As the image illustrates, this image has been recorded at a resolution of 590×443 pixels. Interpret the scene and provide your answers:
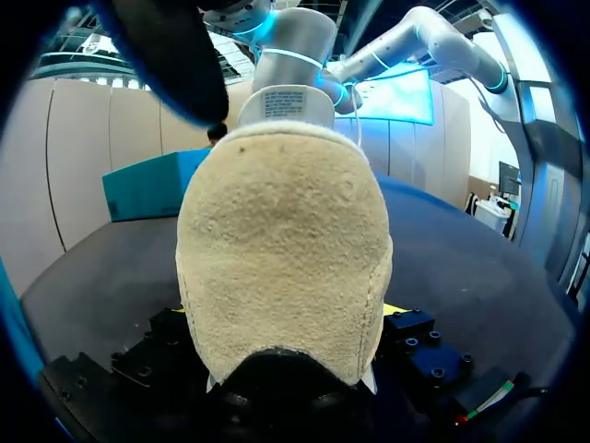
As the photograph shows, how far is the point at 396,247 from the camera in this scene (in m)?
0.22

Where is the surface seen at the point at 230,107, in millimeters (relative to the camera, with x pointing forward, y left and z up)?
(2232, 860, 1634)

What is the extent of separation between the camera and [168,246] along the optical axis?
0.25 meters

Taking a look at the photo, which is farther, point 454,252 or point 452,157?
point 452,157

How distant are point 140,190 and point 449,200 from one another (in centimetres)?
308.1

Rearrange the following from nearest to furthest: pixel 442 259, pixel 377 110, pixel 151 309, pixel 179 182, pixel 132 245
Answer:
pixel 151 309
pixel 442 259
pixel 132 245
pixel 179 182
pixel 377 110

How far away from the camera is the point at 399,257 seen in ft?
0.65

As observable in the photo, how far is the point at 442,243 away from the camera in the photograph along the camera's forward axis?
21.9 cm

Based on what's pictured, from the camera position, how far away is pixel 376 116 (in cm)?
154.8

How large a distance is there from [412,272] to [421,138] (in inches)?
89.10

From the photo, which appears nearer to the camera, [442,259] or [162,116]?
[442,259]

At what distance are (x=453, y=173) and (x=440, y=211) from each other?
8.018 feet

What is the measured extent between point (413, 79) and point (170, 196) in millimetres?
2119

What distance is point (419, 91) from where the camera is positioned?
1.23 metres

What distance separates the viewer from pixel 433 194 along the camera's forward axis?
79.45 inches

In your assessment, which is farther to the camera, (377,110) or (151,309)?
(377,110)

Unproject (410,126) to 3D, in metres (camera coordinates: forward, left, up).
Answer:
(1.660, -1.292, 1.093)

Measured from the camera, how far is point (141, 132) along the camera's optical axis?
159.0 cm

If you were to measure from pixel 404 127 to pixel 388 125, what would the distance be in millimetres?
183

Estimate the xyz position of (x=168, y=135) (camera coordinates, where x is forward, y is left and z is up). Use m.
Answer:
(1.908, 1.591, 1.156)

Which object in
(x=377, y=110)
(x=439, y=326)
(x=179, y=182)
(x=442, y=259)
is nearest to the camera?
(x=439, y=326)

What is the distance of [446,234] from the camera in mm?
239

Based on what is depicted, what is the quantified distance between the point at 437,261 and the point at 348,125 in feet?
6.70
